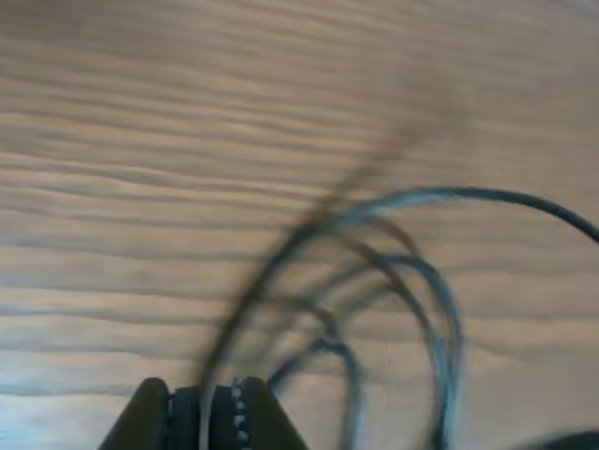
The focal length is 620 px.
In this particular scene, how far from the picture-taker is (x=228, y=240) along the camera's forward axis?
0.237 meters

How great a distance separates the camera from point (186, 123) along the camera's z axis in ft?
0.725

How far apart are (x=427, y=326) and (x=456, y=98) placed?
0.110 meters

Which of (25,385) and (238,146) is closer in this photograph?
(25,385)

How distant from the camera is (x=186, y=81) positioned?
0.719 ft

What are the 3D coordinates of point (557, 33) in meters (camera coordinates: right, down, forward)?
(0.139, -0.105, 0.358)

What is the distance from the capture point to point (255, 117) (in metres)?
0.239

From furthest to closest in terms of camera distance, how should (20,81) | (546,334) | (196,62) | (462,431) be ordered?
(546,334)
(462,431)
(196,62)
(20,81)

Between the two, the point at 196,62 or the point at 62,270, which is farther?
the point at 196,62

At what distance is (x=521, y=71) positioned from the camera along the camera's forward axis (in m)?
0.342

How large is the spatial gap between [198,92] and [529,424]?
0.895ft

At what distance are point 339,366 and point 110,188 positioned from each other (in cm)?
13.2

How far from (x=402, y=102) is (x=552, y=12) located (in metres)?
0.126

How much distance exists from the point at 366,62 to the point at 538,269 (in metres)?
0.166

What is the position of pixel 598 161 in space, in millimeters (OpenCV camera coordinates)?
(174, -38, 395)

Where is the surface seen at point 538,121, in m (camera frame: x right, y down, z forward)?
(0.127, -0.056, 0.354)

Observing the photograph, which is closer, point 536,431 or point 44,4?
point 44,4

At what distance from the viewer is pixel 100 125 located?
20.0cm

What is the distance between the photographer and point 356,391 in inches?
11.33

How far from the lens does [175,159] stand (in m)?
0.219

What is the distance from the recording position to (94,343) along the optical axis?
20.7cm

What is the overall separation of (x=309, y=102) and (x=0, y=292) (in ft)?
0.457

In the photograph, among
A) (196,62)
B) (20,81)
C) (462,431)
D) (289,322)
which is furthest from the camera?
(462,431)
